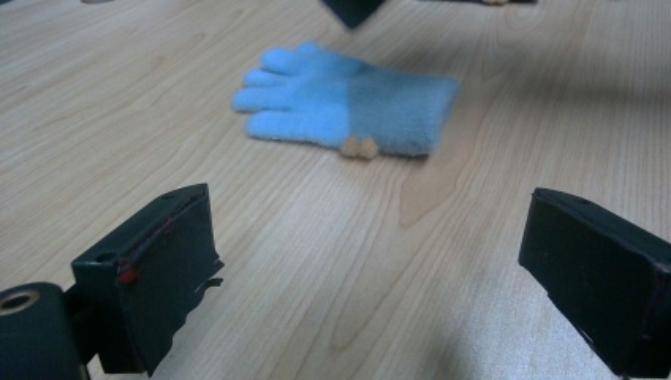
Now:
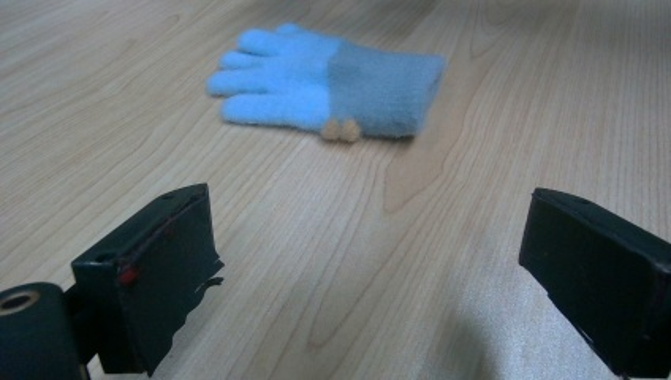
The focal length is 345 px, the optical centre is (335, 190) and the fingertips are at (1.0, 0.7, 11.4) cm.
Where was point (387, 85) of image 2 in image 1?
[404, 106]
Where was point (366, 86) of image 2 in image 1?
[384, 106]
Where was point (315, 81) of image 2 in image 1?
[335, 100]
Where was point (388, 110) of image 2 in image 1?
[405, 129]
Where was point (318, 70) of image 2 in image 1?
[338, 90]
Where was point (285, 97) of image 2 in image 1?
[307, 115]
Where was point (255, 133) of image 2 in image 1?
[278, 149]
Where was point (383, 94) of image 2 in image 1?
[400, 114]
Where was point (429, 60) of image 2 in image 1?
[443, 83]
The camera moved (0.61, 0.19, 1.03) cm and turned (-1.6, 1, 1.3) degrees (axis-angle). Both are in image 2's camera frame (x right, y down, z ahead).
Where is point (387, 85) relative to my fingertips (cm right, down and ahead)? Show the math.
In image 1: (404, 106)
Lens distortion: small
With the camera's turn undone = (404, 106) rotated by (1.6, -1, -1.3) degrees = (396, 95)
Parallax in y = 95 - 85 = 10 px
Pixels from centre = 95 - 190 = -95 px
Depth = (focal length * move down - pixels from centre * move ahead) / parallax = (345 * 0.19 - (-95) * 1.03) / 10 = (65.55 - (-97.85)) / 10 = 163.4 / 10 = 16.3 cm
Right of the camera = (x - centre x) * depth / focal length = (387 - 335) * 16.3 / 345 = 2.5 cm
Down from the camera = (y - centre y) * depth / focal length = (85 - 190) * 16.3 / 345 = -5.0 cm
Offset = (right, down, depth) - fingertips = (2.5, -5.0, 16.3) - (1.0, 0.7, 11.4) = (1.5, -5.7, 4.9) cm
Between the fingers? no
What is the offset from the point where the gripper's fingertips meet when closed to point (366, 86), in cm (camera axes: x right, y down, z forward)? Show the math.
In image 1: (384, 106)
Lens distortion: small
With the camera's turn undone = (384, 106) rotated by (1.6, -1, -1.3) degrees = (376, 95)
Parallax in x = 376 - 366 = 10 px
Pixels from centre = 376 - 335 = 41 px
Depth = (focal length * move right - pixels from centre * move ahead) / parallax = (345 * 0.61 - 41 * 1.03) / 10 = (210.45 - 42.23) / 10 = 168.22 / 10 = 16.8 cm
Right of the camera = (x - centre x) * depth / focal length = (366 - 335) * 16.8 / 345 = 1.5 cm
Down from the camera = (y - centre y) * depth / focal length = (86 - 190) * 16.8 / 345 = -5.1 cm
Offset = (right, down, depth) - fingertips = (1.5, -5.1, 16.8) - (1.0, 0.7, 11.4) = (0.5, -5.8, 5.4) cm
Between the fingers? no
